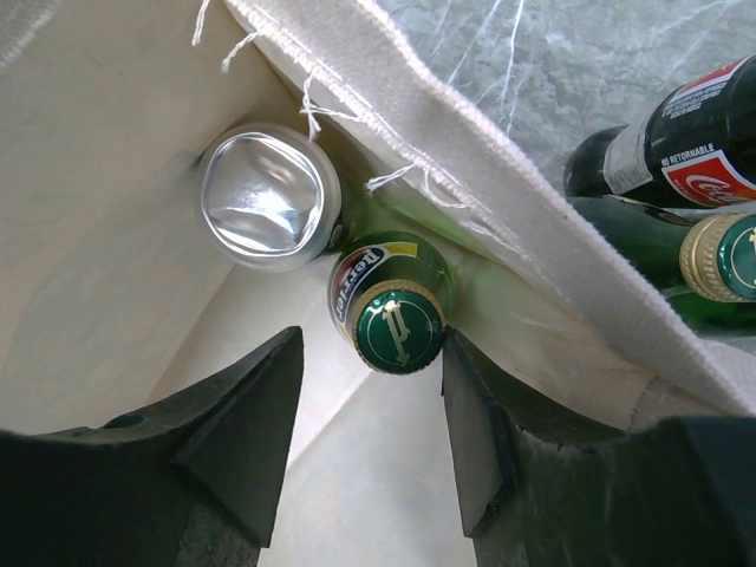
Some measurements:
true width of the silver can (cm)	5.3
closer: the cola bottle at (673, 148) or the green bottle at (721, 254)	green bottle
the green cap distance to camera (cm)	13.0
